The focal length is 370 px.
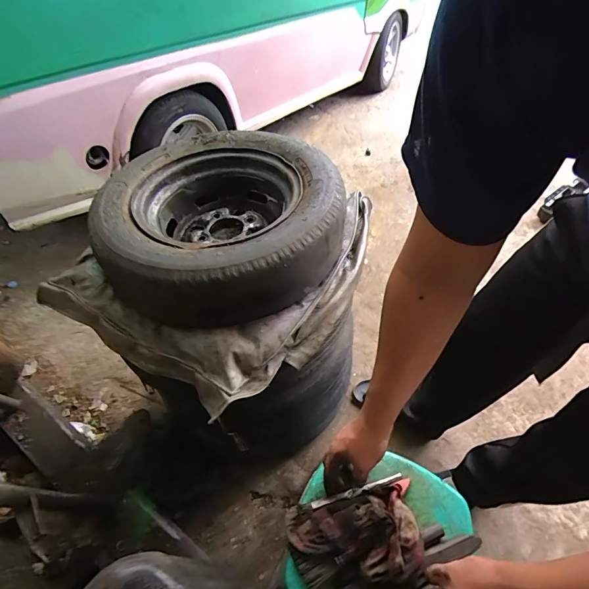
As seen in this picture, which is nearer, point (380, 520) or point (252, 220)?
point (380, 520)

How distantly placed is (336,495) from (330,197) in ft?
1.611

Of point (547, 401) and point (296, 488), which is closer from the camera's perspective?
point (296, 488)

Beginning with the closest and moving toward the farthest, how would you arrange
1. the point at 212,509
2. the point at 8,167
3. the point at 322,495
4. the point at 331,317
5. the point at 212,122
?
the point at 322,495
the point at 331,317
the point at 212,509
the point at 8,167
the point at 212,122

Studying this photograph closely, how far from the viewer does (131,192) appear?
720 mm

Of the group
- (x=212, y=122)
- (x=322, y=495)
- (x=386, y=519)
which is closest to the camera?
(x=386, y=519)

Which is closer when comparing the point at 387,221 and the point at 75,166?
the point at 75,166

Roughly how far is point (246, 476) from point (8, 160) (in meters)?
1.136

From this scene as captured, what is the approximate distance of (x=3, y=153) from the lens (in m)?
1.066

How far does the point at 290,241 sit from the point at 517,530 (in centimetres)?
91.5

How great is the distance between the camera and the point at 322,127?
7.248 feet

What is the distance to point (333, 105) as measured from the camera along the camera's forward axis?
2.374 meters

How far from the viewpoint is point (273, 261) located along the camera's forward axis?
0.584 metres

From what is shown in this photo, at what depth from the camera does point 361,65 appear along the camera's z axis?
7.718 feet

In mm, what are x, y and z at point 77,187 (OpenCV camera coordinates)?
(-747, -370, 1269)

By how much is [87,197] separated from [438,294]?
4.363 feet

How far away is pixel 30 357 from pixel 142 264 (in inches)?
36.67

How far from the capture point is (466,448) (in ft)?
3.353

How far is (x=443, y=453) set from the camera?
3.363ft

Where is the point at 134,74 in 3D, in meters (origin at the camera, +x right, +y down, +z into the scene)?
(-0.565, -0.776, 1.303)

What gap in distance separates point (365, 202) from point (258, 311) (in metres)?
0.434

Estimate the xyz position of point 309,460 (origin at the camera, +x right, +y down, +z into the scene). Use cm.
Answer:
(4.1, 45.9, 101.9)

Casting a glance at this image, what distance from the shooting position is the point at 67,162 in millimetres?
1209
